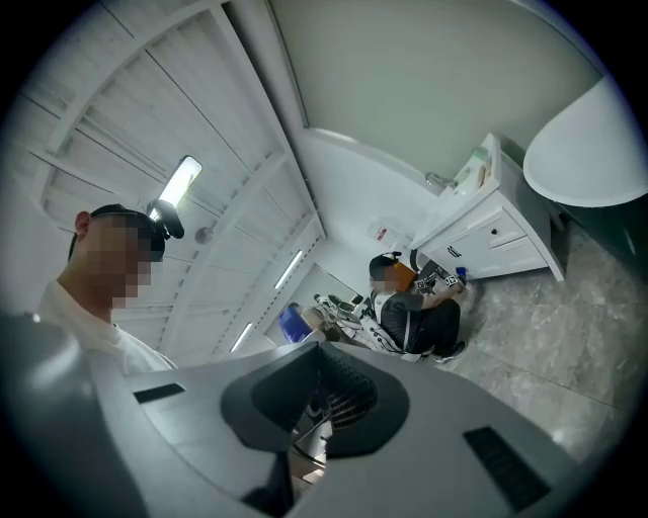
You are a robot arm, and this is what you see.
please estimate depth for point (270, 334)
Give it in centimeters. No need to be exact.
531 centimeters

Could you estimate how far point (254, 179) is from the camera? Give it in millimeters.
1807 millimeters

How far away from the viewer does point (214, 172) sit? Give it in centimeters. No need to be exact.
135 centimeters

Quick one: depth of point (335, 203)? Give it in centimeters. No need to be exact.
289 centimeters

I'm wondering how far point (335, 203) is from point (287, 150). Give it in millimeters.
1379 millimeters

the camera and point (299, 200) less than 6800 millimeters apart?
yes

